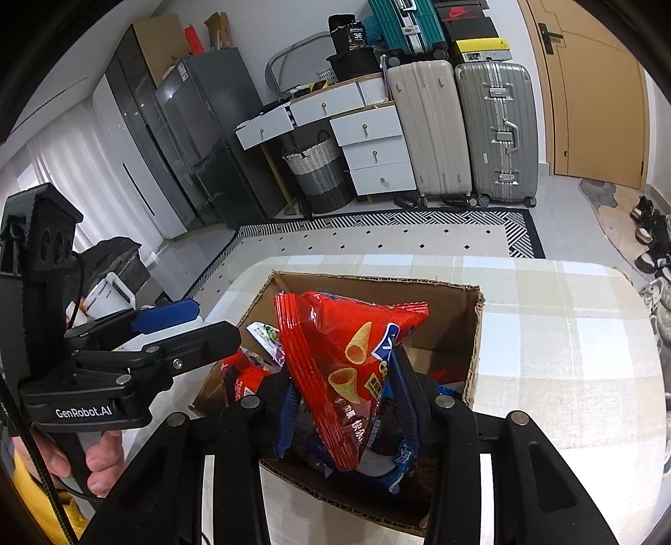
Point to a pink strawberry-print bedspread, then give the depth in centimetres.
pink strawberry-print bedspread not found
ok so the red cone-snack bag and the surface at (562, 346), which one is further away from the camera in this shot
the surface at (562, 346)
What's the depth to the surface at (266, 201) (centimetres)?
213.1cm
